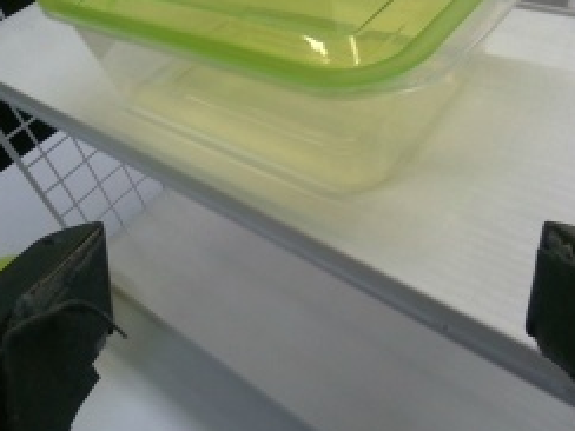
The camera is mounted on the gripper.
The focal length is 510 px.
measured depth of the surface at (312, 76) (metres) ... 0.119
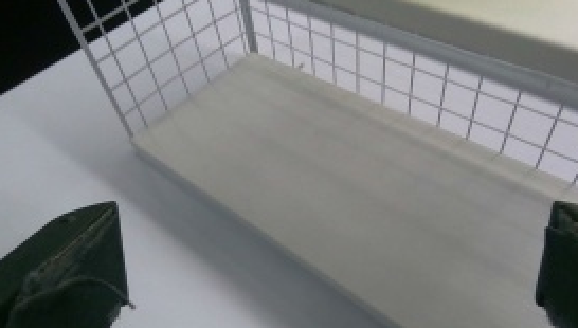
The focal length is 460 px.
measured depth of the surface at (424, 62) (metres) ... 0.437
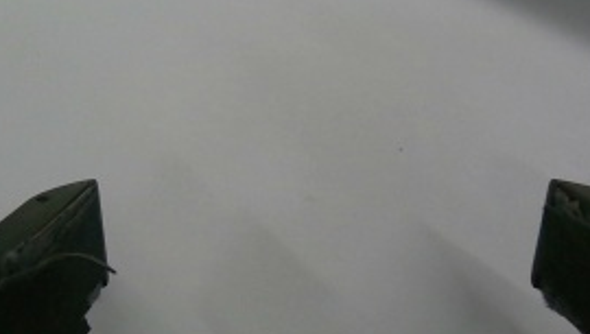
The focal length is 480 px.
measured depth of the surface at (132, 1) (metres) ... 0.170
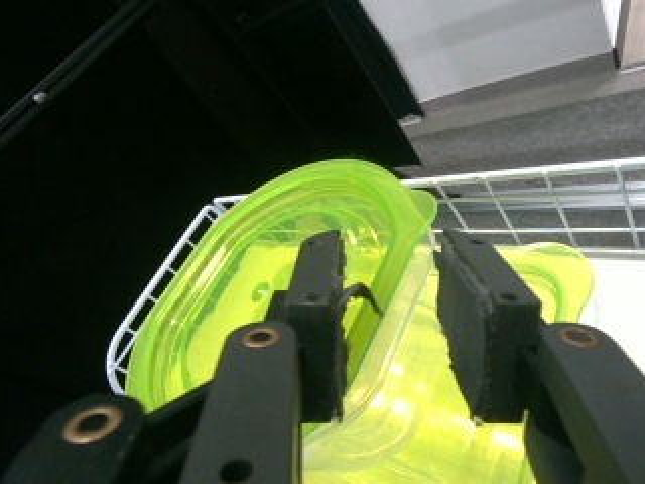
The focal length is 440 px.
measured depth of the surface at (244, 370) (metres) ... 0.065
